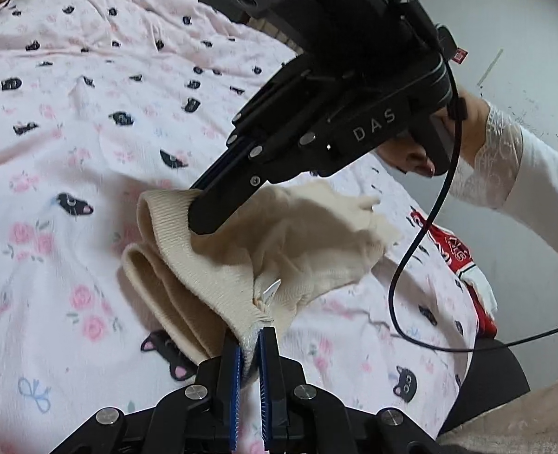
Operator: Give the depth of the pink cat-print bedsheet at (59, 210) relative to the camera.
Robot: About 134 mm
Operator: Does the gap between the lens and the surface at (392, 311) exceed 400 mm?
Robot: No
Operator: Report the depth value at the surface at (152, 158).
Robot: About 229 mm
